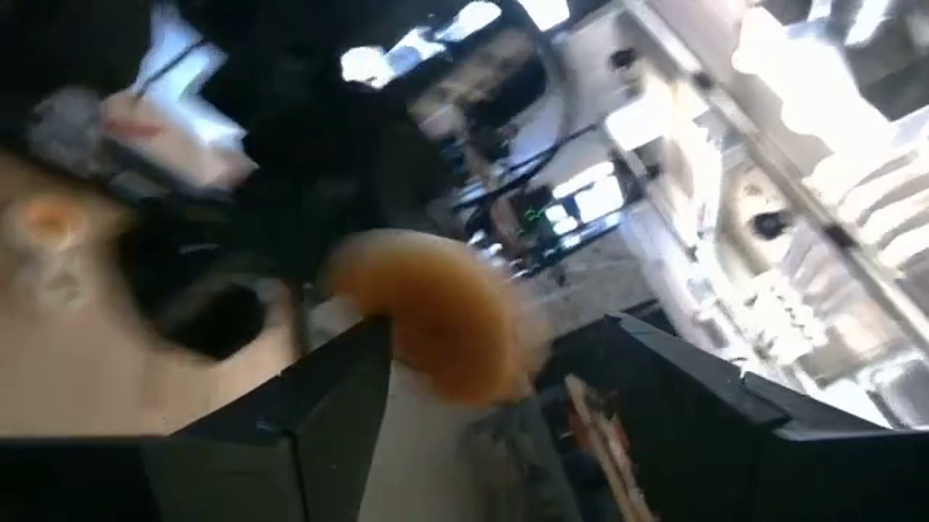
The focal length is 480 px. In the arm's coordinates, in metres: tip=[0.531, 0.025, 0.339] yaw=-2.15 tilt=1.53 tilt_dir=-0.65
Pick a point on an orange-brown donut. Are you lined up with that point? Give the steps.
Orange-brown donut: at (434, 326)
Going straight down, the gripper lands at: (441, 375)
Gap right in the image: about -0.010 m
Gap up in the image: about 0.006 m
Image right, in the arm's axes = (cos(yaw), sin(yaw)) = (cos(-2.15), sin(-2.15)) = (-0.547, -0.837)
Image up, in the arm's axes = (-sin(yaw), cos(yaw)) = (0.837, -0.547)
Move = gap right * image right + gap up * image up = -0.010 * (-0.547, -0.837) + 0.006 * (0.837, -0.547) = (0.010, 0.005) m
Goal = tip + move = (0.531, 0.025) + (0.010, 0.005) = (0.541, 0.030) m
Length of the move = sqrt(0.010^2 + 0.005^2) = 0.011 m
Lined up (within 0.02 m)? 0.011 < 0.02, so yes
